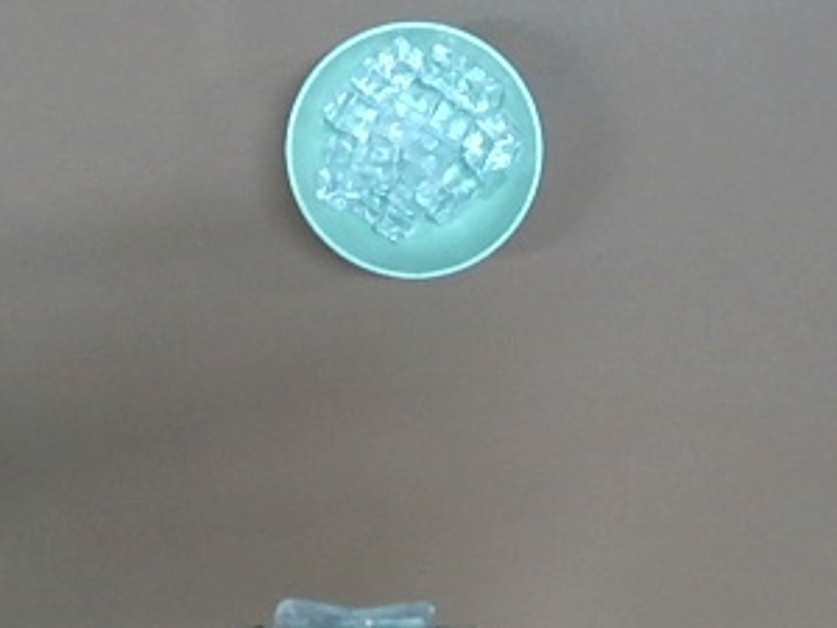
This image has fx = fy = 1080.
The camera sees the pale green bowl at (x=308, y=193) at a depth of 58.0 centimetres.
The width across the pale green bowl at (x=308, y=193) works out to 13.5 centimetres.
